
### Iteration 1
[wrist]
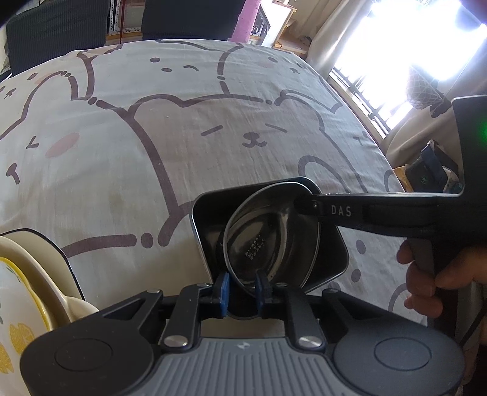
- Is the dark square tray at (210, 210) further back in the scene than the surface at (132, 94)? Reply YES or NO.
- NO

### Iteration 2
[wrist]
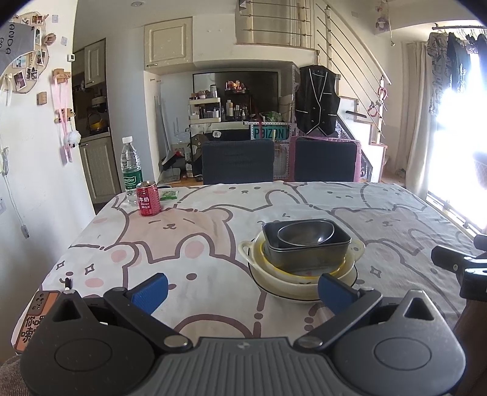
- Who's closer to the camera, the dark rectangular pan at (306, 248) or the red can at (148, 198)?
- the dark rectangular pan
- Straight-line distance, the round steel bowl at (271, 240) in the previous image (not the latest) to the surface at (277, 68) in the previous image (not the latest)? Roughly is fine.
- around 0.43 meters
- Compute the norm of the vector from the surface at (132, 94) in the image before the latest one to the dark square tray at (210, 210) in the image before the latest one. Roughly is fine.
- around 0.24 meters
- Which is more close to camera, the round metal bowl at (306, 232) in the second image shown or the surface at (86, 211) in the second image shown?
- the round metal bowl at (306, 232) in the second image shown
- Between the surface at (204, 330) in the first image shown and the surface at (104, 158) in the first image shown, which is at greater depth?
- the surface at (104, 158) in the first image shown
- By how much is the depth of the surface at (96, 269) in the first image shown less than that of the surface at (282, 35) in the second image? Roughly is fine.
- 1.69 meters
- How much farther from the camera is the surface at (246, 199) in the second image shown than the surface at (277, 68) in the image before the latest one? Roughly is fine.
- 0.30 meters
